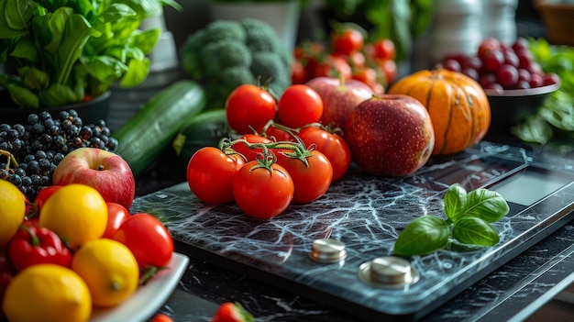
> So how far away from us is the white bowl of grapes seen at x=506, y=80 in this picture?
around 1.278 metres
> Distance of the apple with speckled skin seen at x=390, y=135 from the lens?
around 1.081 metres
> What distance is the cucumber seen at x=159, y=123 from the camera at?
around 1.188 metres
> Depth check: which is nearer the camera, the lemon seen at x=107, y=271 or the surface at x=205, y=195?
the lemon seen at x=107, y=271
